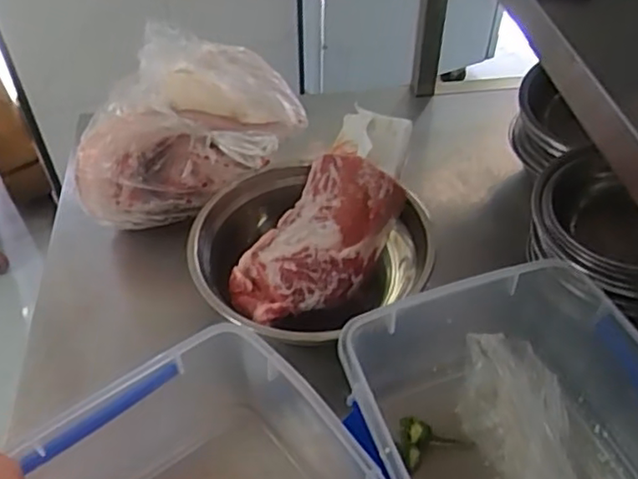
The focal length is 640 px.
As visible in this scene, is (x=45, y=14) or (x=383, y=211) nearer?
(x=383, y=211)

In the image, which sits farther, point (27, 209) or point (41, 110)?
point (27, 209)

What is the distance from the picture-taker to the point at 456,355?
621mm

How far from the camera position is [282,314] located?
0.629m

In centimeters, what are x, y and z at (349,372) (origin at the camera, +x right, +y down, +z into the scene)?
(2.4, 10.5, 50.4)

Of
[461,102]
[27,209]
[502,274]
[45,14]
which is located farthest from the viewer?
[27,209]

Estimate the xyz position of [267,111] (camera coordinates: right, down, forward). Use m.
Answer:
(-0.059, -0.148, 0.741)

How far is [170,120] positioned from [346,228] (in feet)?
0.731

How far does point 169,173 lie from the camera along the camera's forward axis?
712 millimetres

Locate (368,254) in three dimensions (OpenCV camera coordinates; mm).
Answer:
(50, 15, 643)

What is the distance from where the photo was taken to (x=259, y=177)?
0.739m

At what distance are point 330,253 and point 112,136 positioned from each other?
0.259 meters

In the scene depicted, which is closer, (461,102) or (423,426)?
(423,426)

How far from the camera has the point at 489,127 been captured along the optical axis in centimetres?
93.9

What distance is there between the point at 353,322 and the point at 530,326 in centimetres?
18.8

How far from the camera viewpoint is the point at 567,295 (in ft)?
1.914

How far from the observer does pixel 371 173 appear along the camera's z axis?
2.183 ft

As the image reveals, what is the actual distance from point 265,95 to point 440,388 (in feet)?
1.258

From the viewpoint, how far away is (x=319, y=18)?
187.1 centimetres

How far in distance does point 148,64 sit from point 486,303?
1.503 ft

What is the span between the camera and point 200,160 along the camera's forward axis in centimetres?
70.2

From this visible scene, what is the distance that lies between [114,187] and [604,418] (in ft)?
1.766

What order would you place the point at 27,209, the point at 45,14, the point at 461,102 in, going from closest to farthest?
the point at 461,102 → the point at 45,14 → the point at 27,209
